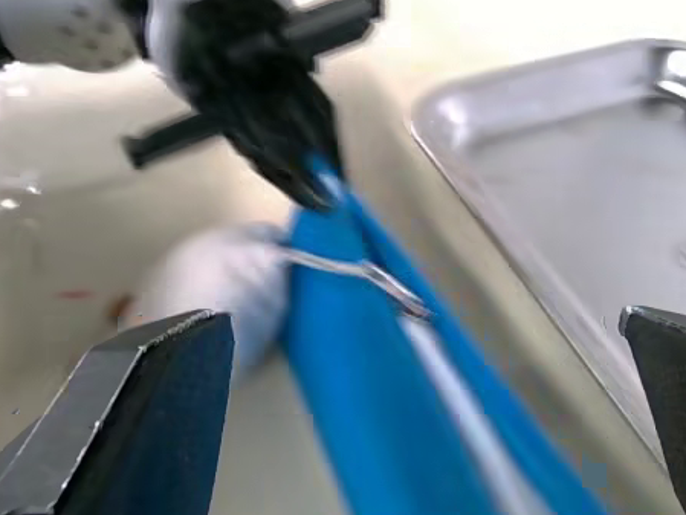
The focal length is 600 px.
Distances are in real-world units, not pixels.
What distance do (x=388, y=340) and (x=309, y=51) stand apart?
129 mm

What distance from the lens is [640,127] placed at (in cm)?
34.7

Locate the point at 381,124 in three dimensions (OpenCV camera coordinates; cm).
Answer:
(2.2, -7.6, 35.2)

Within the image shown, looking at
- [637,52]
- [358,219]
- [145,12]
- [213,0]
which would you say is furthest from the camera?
[637,52]

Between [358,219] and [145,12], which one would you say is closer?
[358,219]

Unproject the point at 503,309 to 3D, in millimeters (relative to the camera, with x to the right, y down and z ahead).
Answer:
(68, 22, 253)

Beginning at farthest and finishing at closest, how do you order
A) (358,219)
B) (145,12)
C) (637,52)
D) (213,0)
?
1. (637,52)
2. (145,12)
3. (213,0)
4. (358,219)

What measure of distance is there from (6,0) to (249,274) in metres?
0.182

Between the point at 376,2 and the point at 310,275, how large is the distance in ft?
0.383

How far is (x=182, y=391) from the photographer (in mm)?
77

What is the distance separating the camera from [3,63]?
0.304 m

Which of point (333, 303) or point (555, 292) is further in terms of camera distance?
point (555, 292)

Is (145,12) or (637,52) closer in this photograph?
(145,12)

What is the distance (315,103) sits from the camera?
0.225 meters

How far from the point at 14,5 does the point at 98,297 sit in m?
0.138

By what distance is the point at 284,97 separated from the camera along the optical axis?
229mm

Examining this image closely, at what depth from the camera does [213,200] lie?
0.311 m

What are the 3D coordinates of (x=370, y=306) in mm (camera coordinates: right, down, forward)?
(8, 15, 180)

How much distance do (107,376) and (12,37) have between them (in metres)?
0.281

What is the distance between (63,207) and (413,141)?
0.189m

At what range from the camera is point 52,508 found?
53 millimetres

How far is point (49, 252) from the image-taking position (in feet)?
0.957

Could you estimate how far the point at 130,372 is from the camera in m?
0.068
